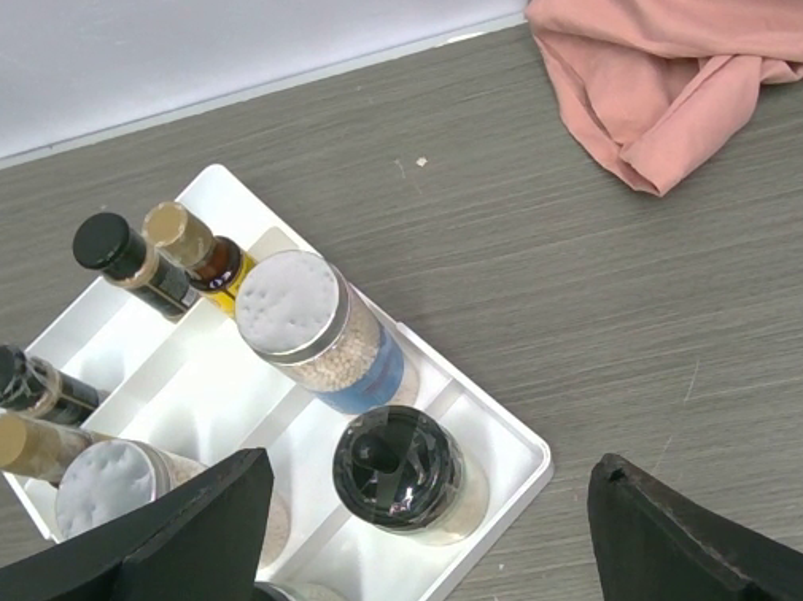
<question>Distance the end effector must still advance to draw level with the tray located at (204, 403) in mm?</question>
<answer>About 233 millimeters</answer>
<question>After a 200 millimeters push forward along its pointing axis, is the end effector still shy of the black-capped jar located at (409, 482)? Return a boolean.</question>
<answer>False</answer>
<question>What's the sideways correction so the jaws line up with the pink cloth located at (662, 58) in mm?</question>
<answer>159 millimeters right</answer>
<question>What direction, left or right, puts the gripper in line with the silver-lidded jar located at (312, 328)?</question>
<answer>Left</answer>
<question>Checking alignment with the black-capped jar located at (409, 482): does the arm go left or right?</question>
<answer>Left</answer>
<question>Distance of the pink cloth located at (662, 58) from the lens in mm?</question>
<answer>About 469 millimeters</answer>
